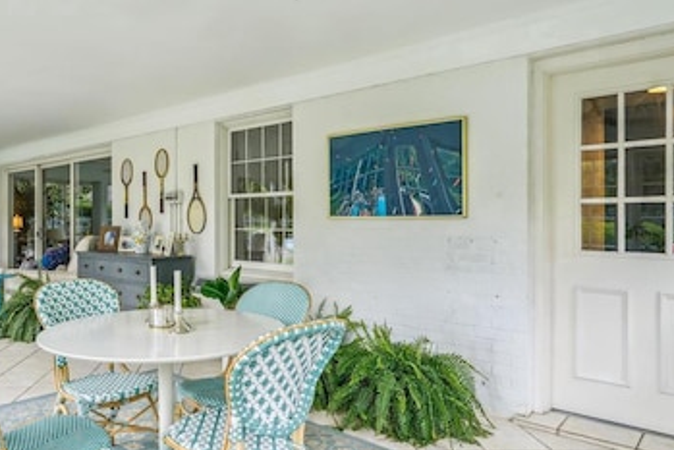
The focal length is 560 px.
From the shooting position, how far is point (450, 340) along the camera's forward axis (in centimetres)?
386

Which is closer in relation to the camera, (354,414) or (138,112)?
(354,414)

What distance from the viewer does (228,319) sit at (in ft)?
9.02

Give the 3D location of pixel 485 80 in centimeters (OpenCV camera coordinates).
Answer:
(90, -92, 369)

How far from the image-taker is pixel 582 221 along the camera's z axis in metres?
3.69

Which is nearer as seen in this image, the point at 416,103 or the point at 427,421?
the point at 427,421

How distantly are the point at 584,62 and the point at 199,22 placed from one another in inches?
88.9

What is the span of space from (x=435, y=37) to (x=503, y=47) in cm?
43

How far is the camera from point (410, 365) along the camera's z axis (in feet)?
11.0

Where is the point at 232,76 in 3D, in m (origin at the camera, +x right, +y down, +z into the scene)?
(-0.87, -1.24, 4.48)

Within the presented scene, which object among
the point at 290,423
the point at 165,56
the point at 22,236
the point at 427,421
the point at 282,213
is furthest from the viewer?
the point at 22,236

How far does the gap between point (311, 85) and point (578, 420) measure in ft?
9.35

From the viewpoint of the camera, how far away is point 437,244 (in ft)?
12.8

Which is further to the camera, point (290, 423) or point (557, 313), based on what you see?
point (557, 313)

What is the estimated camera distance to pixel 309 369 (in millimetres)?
2016

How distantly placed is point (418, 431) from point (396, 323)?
3.16ft

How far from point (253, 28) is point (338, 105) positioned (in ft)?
3.84

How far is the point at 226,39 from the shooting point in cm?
355

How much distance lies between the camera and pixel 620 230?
141 inches

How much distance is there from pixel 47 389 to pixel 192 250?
6.98 ft

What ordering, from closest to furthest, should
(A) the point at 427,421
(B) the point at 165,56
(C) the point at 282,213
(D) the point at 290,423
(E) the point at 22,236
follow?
1. (D) the point at 290,423
2. (A) the point at 427,421
3. (B) the point at 165,56
4. (C) the point at 282,213
5. (E) the point at 22,236

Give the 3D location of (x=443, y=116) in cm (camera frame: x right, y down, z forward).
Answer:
(67, -73, 385)

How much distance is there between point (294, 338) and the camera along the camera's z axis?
184 cm
